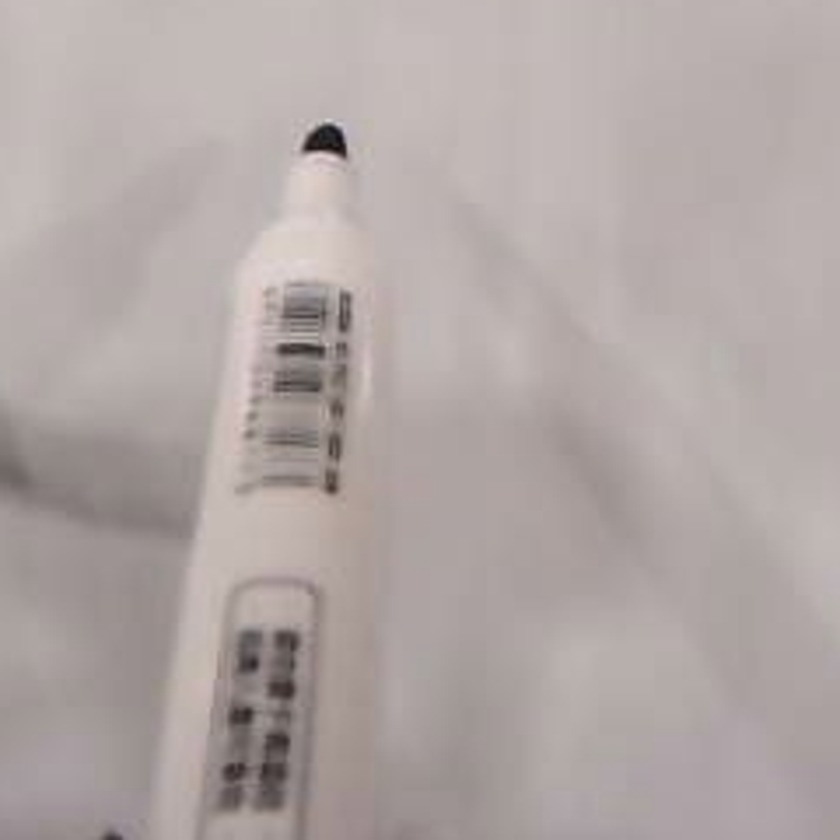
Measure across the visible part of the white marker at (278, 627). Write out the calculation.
Actual span ~ 1.3 cm
Edges: (180, 623), (373, 632)
Apparent span = sqrt((373 - 180)**2 + (632 - 623)**2) = 193 px
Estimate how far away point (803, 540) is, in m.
0.20
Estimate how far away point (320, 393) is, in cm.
12.5
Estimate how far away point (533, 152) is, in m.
0.18
